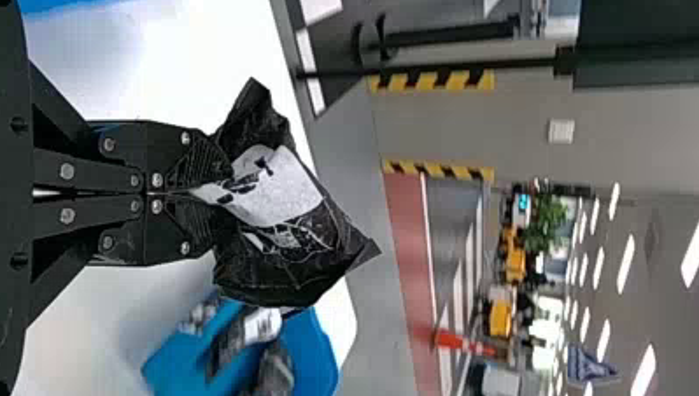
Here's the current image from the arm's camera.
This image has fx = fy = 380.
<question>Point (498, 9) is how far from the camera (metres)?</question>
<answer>7.220</answer>
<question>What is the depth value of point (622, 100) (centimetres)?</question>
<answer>196.0</answer>
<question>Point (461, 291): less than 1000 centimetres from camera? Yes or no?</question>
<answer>yes</answer>
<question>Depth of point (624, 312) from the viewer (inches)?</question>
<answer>215.6</answer>
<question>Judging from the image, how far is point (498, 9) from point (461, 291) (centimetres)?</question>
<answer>538.5</answer>
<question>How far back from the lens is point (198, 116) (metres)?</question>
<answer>0.429</answer>
